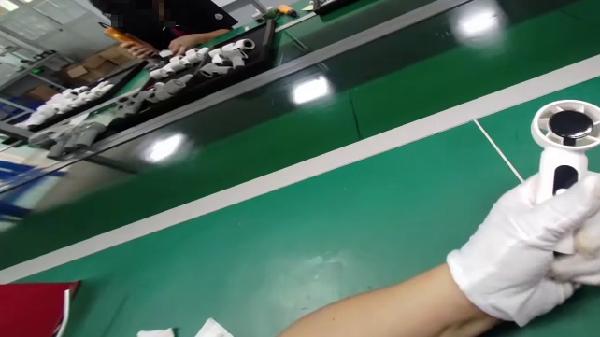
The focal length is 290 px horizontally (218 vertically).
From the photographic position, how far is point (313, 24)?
93.3 centimetres

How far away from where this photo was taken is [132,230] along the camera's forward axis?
627 mm

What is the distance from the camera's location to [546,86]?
27.2 centimetres

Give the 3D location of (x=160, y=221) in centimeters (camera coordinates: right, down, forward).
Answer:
(-20.2, 9.8, 59.3)

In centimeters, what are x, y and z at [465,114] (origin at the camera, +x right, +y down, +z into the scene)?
(20.5, -8.3, 32.9)

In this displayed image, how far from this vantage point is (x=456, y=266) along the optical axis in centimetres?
18.9

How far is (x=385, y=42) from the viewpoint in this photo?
1.179 m

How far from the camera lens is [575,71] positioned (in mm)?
253

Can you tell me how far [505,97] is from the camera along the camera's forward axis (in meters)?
0.301

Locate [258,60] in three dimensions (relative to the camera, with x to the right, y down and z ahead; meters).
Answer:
(-0.126, -0.404, 0.842)

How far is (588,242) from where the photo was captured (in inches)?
5.52

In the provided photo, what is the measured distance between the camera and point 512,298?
0.167m
